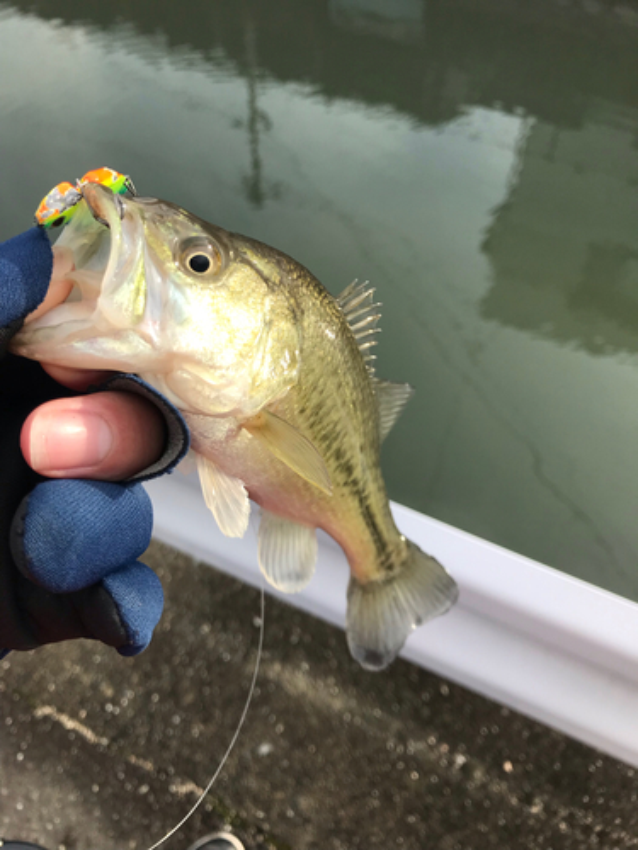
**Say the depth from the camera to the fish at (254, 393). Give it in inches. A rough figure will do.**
That's 5 inches.

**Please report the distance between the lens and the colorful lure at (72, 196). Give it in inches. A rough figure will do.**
Depth: 5 inches.

